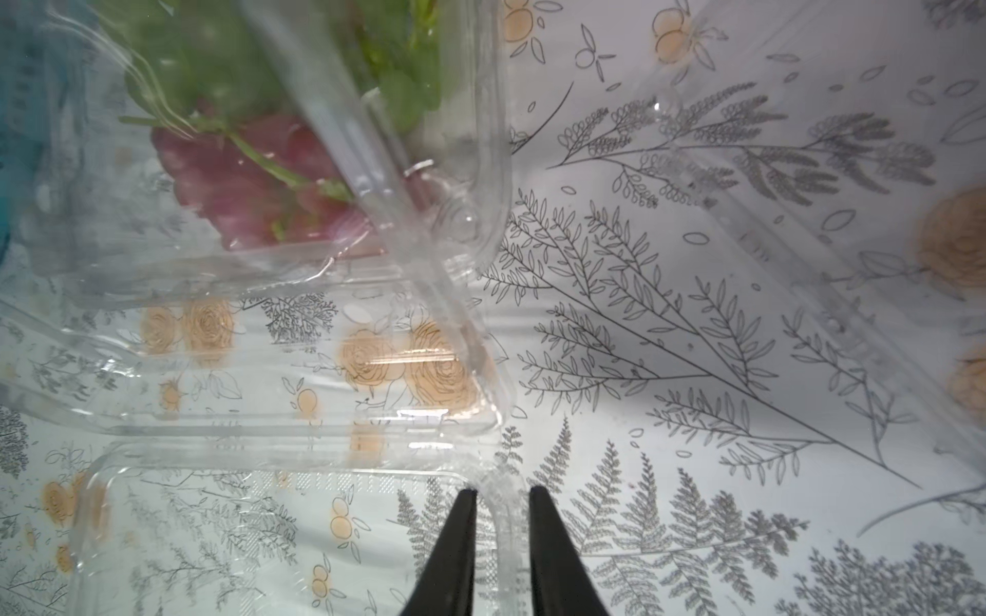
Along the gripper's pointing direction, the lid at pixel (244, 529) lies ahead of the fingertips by 59 mm.
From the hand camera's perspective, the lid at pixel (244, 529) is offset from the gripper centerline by 103 mm down.
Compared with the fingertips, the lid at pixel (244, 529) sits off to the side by 144 mm left.
